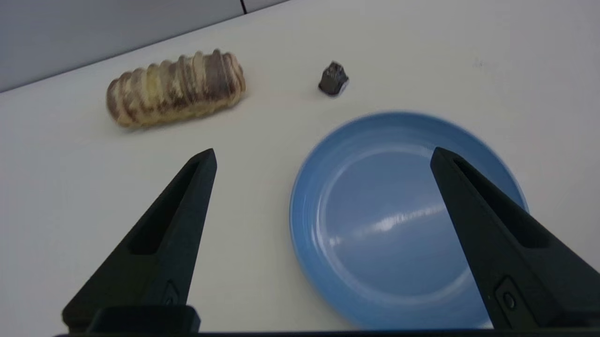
| closer one (pixel (204, 43), pixel (525, 124)) | Pixel (525, 124). |
| pixel (223, 91) distance to camera | 32 centimetres. |
| pixel (223, 91) to pixel (106, 200) dist | 17 centimetres. |
